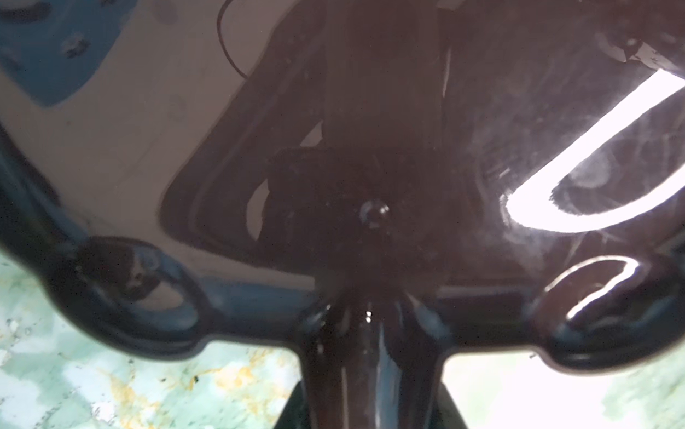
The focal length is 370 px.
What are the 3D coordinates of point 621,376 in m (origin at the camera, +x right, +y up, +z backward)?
(0.087, -0.047, -0.112)

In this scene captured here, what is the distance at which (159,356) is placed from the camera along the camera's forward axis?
12.3 centimetres

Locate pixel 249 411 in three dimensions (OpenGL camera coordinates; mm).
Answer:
(-31, -63, -134)

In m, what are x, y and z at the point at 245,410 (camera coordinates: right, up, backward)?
(-0.033, -0.063, -0.134)

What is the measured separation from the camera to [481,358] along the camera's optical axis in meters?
0.113

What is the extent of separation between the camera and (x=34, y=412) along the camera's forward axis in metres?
0.144

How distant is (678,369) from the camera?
0.108 m

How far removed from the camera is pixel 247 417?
136 mm

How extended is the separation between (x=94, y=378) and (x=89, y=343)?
0.016m

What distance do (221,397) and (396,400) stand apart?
0.082 m

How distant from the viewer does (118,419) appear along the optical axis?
143 mm

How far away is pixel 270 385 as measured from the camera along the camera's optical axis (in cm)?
12.7

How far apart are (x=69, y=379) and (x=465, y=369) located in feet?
0.430

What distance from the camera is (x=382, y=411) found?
0.071m

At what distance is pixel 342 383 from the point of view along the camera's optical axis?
0.246 feet
